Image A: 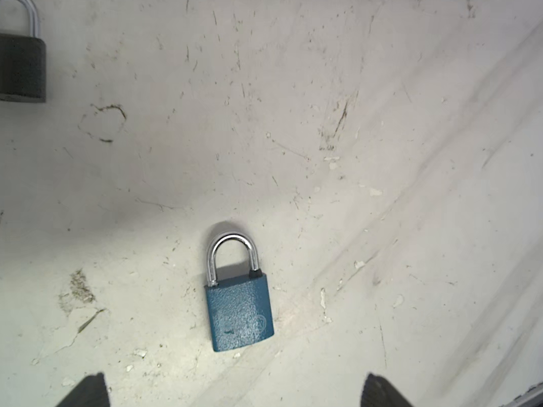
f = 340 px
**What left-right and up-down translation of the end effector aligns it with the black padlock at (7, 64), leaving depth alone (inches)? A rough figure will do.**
left: 4 inches, up: 3 inches

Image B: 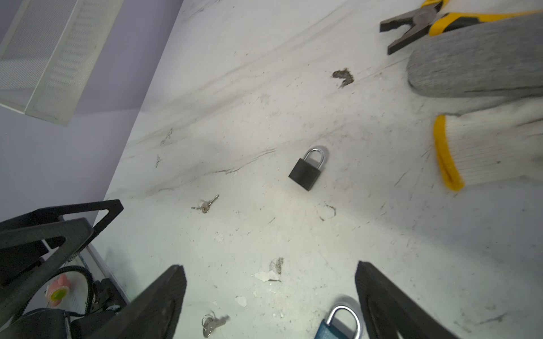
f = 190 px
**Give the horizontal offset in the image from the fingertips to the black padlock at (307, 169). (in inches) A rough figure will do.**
right: 2 inches

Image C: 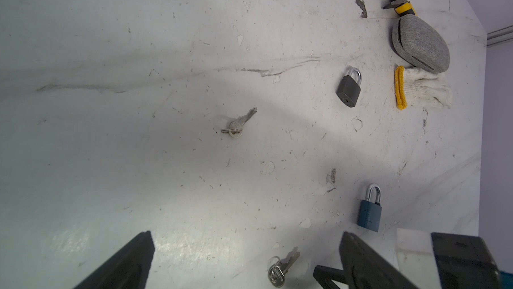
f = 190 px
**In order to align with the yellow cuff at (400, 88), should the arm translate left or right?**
right

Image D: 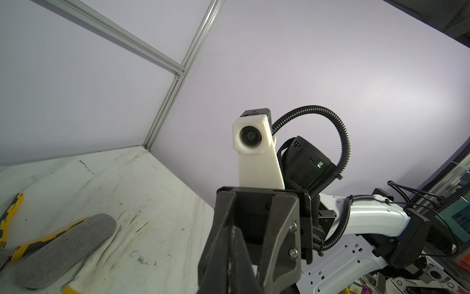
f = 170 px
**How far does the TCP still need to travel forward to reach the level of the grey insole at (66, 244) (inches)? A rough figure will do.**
6 inches

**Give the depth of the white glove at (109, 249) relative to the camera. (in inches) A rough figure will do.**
14 inches

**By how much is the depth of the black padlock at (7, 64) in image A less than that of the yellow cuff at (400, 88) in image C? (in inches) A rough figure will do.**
6 inches

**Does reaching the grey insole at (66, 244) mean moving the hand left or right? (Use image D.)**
left

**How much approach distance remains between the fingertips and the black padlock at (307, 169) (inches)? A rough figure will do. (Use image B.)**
6 inches

